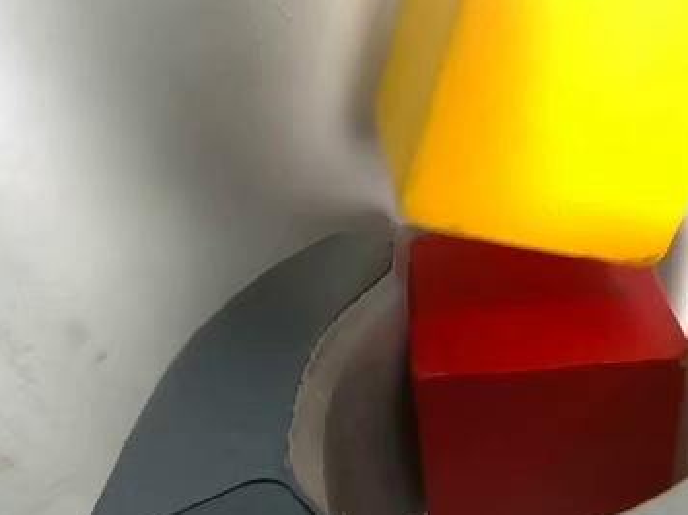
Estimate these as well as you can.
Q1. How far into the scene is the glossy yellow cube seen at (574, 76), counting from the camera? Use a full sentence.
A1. From the viewpoint of this photo, the glossy yellow cube seen at (574, 76) is 90mm away.

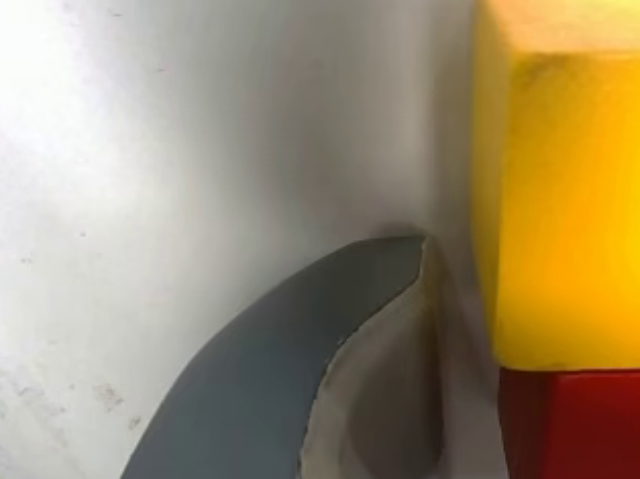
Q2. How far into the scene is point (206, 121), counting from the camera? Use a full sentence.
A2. From the viewpoint of this photo, point (206, 121) is 128mm away.

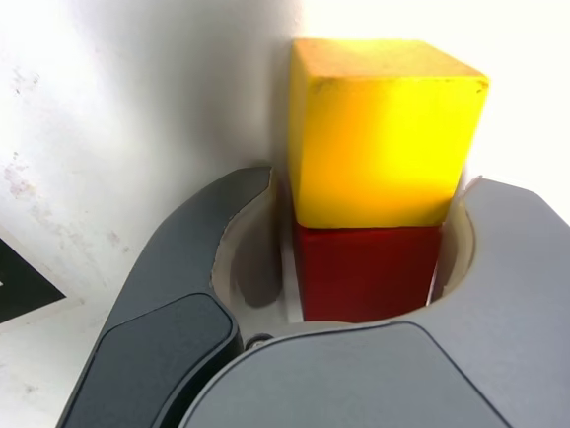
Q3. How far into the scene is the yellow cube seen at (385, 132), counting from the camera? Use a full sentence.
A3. From the viewpoint of this photo, the yellow cube seen at (385, 132) is 87mm away.

